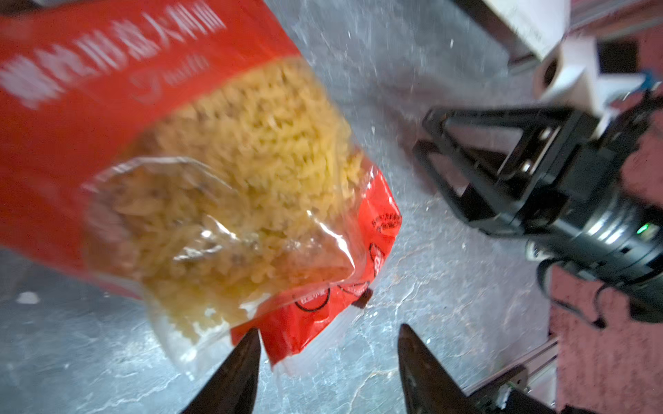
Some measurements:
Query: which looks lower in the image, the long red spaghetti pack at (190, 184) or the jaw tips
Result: The jaw tips
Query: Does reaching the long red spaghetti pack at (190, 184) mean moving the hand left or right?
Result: Left
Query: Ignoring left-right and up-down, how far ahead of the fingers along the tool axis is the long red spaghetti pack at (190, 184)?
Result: About 3.2 cm
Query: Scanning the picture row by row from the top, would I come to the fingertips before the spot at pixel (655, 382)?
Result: Yes
